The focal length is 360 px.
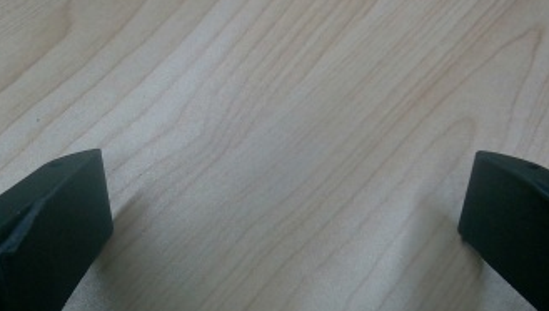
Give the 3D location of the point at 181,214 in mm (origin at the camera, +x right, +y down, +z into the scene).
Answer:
(-30, 19, 113)

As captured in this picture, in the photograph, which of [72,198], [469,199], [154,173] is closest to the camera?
[72,198]

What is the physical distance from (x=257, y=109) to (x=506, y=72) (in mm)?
97

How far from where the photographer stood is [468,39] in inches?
5.78

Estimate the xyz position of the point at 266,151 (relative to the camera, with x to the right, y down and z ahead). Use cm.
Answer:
(-0.3, -0.1, 12.3)

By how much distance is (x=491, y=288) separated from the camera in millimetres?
114

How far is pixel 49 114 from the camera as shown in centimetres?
12.1

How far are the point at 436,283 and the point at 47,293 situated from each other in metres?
0.10

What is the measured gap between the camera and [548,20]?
153 mm

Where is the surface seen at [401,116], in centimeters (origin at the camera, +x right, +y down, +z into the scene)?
(4.5, -1.4, 13.2)

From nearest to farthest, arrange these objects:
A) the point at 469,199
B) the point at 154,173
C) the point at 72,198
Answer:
1. the point at 72,198
2. the point at 469,199
3. the point at 154,173

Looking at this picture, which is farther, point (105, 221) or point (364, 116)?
point (364, 116)

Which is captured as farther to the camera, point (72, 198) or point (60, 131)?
point (60, 131)

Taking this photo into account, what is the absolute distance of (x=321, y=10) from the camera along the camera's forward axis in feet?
0.48

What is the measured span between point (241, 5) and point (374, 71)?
58 mm

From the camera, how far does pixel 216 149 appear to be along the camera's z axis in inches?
4.79

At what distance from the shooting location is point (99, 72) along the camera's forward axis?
12.8cm

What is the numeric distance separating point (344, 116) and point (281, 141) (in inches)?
0.98

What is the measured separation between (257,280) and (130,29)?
102 millimetres

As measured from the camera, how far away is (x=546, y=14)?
0.507 feet

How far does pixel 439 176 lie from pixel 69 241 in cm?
11.2

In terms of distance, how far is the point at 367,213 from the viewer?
0.389ft

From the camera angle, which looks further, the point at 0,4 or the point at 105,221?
the point at 0,4
